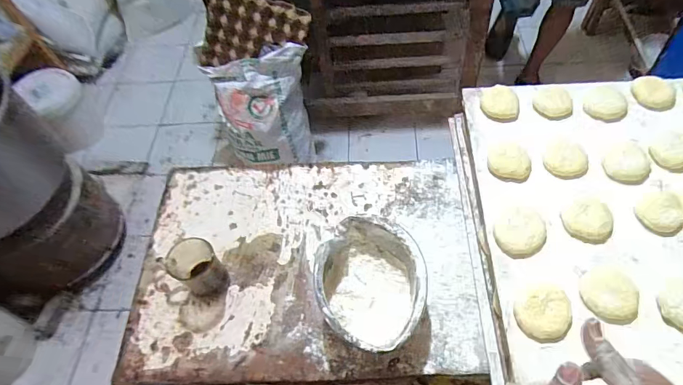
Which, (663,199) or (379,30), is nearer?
(663,199)

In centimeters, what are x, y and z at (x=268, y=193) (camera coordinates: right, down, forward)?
(-13.7, 0.2, 82.1)

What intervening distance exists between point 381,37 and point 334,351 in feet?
5.09

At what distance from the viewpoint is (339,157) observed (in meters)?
2.04

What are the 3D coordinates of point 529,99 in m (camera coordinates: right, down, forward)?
(0.344, -0.170, 0.758)

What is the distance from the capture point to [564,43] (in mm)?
2476

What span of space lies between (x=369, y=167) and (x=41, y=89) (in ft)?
6.31

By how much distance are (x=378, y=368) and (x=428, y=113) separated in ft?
5.31

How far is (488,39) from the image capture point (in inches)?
87.44

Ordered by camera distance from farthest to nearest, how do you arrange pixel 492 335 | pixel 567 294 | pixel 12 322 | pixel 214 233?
1. pixel 12 322
2. pixel 214 233
3. pixel 492 335
4. pixel 567 294

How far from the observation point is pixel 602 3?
227.1 centimetres

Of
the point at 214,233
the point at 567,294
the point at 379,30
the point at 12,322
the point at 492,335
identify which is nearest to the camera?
the point at 567,294

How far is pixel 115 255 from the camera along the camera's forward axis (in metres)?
1.87

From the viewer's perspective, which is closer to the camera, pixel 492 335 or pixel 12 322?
pixel 492 335

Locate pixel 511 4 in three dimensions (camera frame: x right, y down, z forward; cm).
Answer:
(71.5, -78.8, 175.9)

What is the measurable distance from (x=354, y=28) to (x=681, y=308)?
5.237 feet

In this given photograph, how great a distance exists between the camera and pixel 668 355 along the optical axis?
50.6 centimetres

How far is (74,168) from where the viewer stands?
1.63 metres

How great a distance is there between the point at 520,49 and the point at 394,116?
0.83m

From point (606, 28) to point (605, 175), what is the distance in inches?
88.30

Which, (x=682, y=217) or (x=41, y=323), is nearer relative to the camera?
(x=682, y=217)

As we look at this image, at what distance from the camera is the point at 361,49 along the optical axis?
6.163ft

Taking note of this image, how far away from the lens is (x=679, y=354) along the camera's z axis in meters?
0.50
